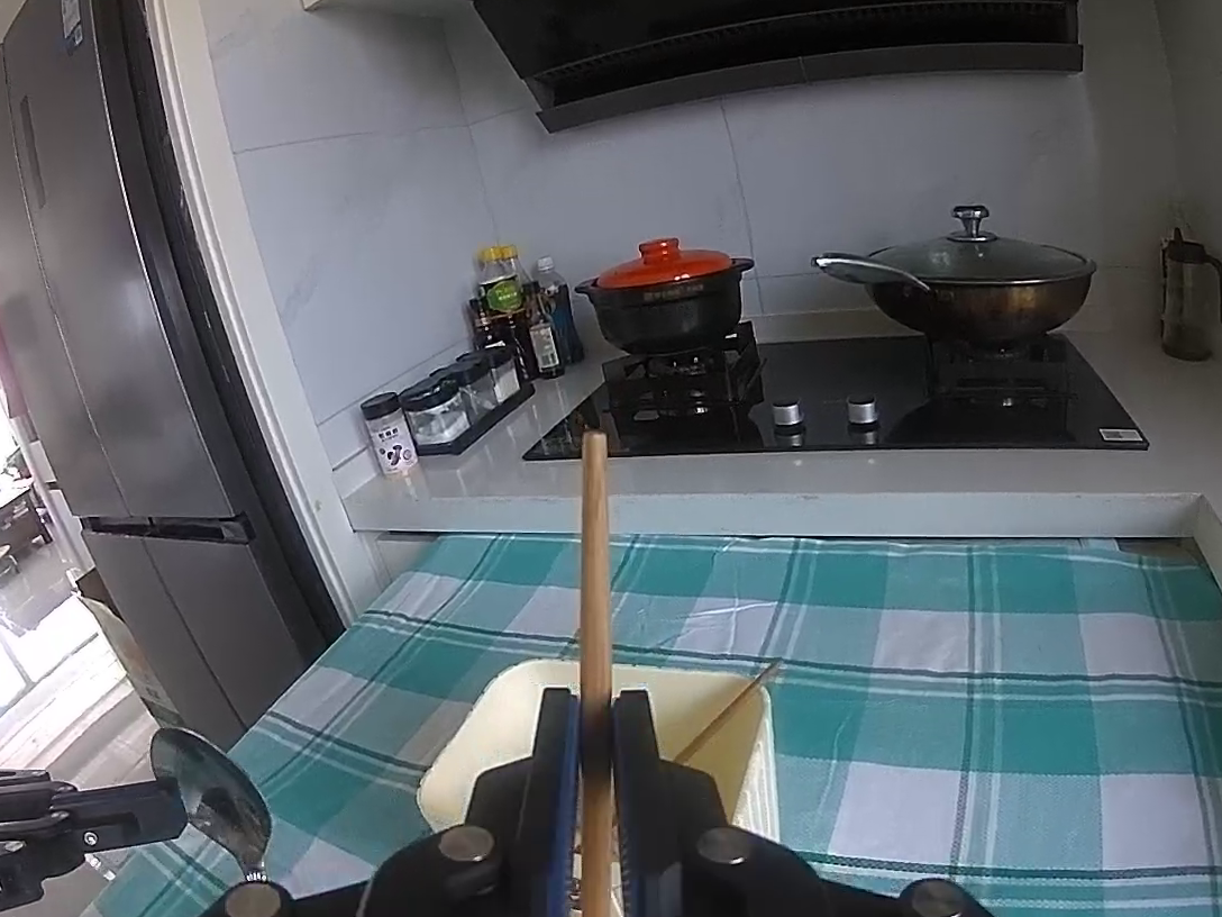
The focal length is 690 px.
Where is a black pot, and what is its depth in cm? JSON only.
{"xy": [693, 312], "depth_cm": 86.4}
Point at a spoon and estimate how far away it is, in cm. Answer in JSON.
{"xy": [219, 795], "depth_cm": 20.5}
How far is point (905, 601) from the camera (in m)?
0.55
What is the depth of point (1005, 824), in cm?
33.8
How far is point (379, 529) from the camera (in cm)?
91.0
